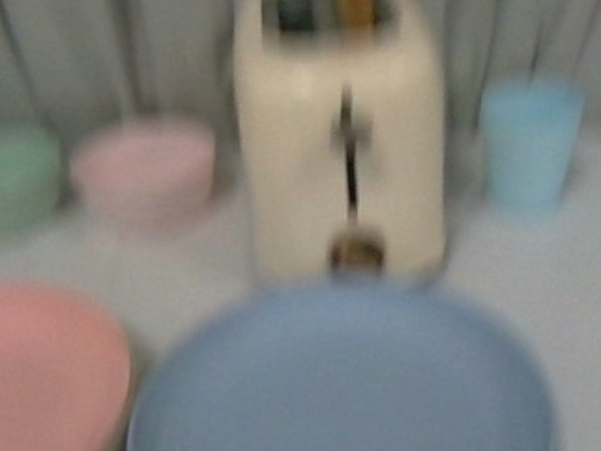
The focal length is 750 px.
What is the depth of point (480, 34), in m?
0.626
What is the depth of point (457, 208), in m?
0.602
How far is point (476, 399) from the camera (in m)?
0.429
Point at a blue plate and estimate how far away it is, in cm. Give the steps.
Position in the image: (345, 435)
Edge pixels: (128, 436), (555, 436)
Size in pixels = 555 - 128 = 427 px
Physical size ≈ 22.5 cm
Distance from the camera = focal length · physical size / size in pixels = 750 · 22.5 / 427 = 39.5 cm
